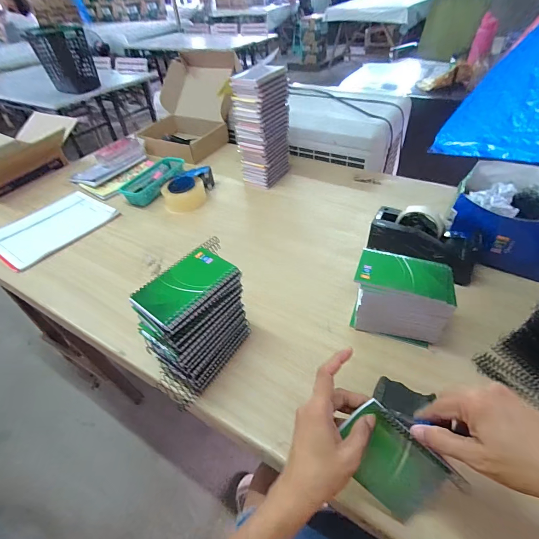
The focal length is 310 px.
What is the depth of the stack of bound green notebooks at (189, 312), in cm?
47.7
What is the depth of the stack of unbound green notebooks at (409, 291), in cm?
51.6
